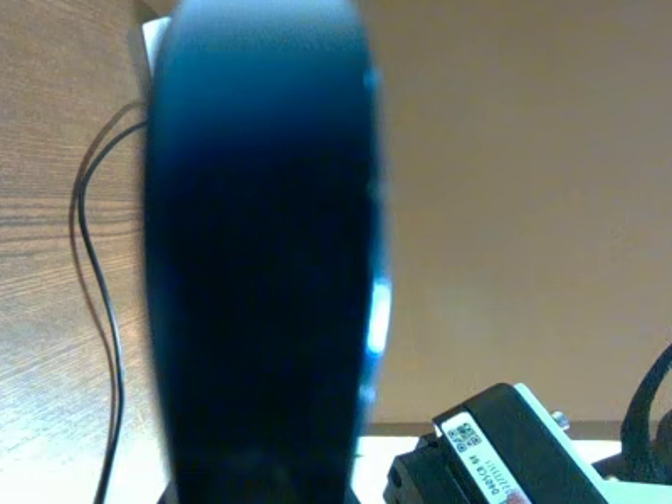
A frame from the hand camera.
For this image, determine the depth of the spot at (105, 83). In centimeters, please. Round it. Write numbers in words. Forty-three centimetres.
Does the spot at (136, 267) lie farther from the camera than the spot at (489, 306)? No.
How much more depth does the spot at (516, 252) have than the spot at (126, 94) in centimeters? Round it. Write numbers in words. Thirty-five centimetres.
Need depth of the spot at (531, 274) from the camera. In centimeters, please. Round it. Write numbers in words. Eighty-one centimetres.
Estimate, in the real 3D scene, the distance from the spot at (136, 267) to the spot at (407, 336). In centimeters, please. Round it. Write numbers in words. Fifty-two centimetres.
